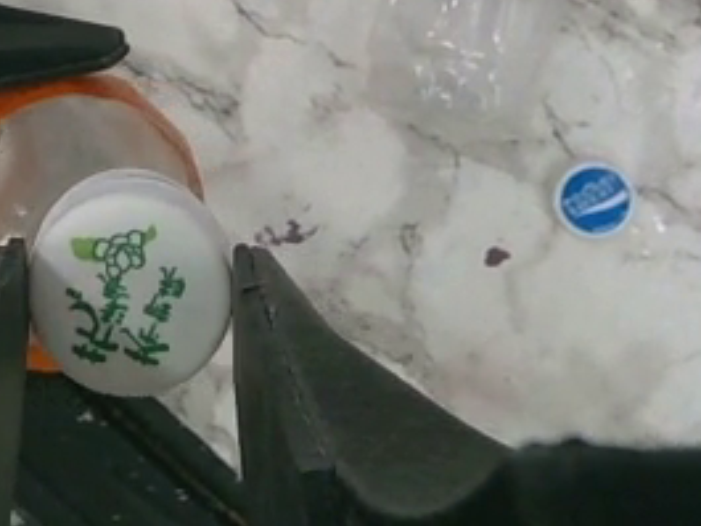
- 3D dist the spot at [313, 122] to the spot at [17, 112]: 24.9 cm
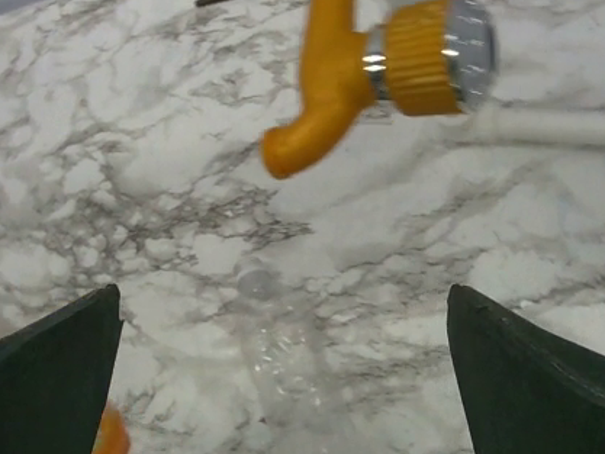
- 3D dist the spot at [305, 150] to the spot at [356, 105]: 2.4 cm
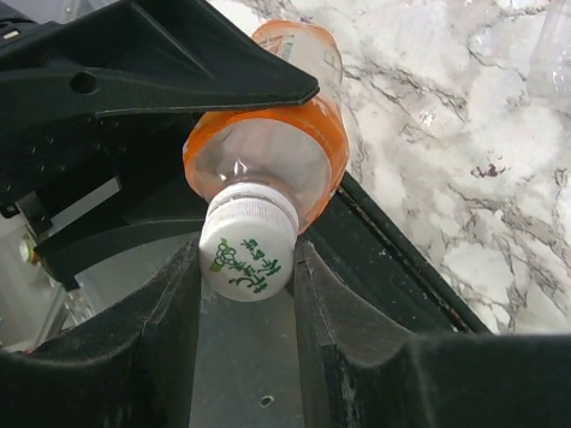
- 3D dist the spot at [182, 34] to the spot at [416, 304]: 33.2 cm
